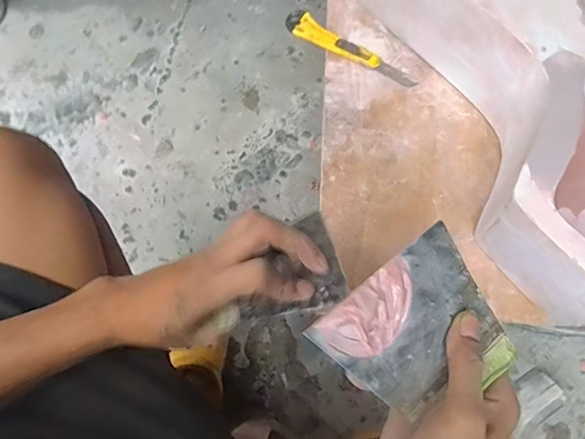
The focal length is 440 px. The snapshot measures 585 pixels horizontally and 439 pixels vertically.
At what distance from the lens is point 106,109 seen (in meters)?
0.923

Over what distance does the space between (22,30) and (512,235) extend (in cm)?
106.2

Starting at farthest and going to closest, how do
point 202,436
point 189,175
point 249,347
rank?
point 189,175 → point 249,347 → point 202,436

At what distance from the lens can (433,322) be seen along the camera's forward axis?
0.281m

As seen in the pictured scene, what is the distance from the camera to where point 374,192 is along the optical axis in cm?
54.0

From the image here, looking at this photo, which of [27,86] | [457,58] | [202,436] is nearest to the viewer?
[202,436]

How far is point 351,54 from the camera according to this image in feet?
1.995

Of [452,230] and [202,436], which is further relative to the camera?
[452,230]

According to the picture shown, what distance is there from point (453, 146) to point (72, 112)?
2.452ft

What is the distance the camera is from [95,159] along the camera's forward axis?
0.884 meters

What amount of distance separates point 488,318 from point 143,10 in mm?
1003

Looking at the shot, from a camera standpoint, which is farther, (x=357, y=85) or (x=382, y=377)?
(x=357, y=85)

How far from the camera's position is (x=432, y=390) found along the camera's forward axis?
27.4cm

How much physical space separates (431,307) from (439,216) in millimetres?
261

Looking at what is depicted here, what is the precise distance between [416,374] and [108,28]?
3.284ft

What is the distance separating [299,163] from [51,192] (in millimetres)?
477

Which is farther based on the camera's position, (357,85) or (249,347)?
(249,347)

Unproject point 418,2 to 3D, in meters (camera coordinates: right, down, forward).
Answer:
(0.158, -0.269, 0.540)

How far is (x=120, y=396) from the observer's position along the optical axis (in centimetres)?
41.1

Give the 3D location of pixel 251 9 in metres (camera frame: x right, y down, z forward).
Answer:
(-0.089, -0.466, 0.995)

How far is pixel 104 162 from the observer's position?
882mm

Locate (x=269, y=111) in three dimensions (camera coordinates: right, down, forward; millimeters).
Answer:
(-44, -218, 903)

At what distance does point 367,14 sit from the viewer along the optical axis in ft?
2.058
